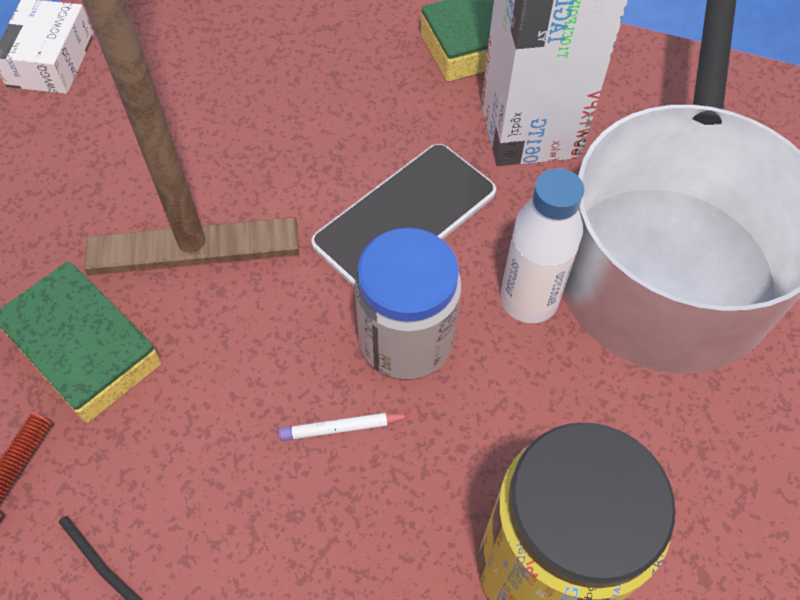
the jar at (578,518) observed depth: 40.0 cm
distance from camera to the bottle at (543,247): 53.8 cm
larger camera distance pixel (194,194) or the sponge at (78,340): pixel (194,194)
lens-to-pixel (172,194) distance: 57.3 cm
